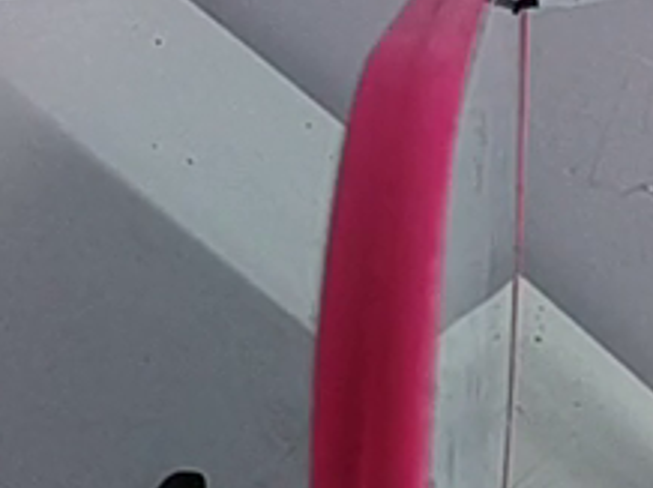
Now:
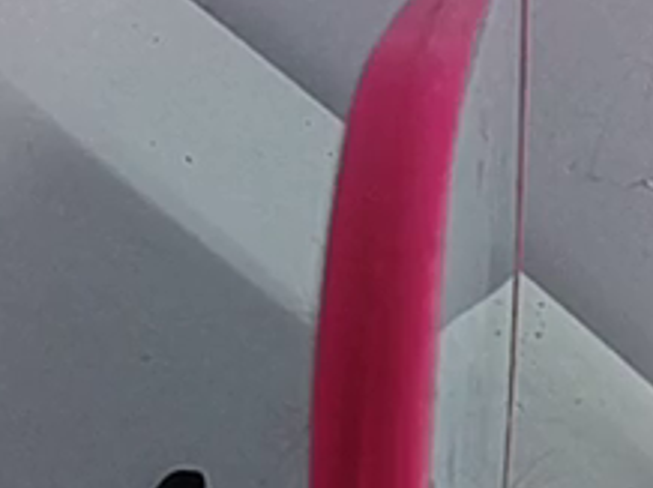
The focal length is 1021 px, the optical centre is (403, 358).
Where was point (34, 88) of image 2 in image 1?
[36, 89]
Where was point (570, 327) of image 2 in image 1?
[570, 332]
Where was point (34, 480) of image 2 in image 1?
[35, 480]
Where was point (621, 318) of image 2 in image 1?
[620, 323]
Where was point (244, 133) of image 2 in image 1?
[245, 136]
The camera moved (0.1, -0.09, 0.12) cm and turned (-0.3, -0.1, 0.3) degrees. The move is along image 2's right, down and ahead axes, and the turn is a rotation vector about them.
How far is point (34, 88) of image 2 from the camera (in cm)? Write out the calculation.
Match in image 1: (36, 89)
Lens distortion: too large to triangulate
Depth ≈ 55.7 cm
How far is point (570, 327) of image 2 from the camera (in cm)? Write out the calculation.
Match in image 1: (570, 332)
Lens distortion: small
Without the rotation = (570, 332) rotated by (0.3, 0.1, -0.3) degrees = (572, 326)
Parallax in x = 572 - 570 = 2 px, too small to triangulate
Depth ≈ 76.6 cm
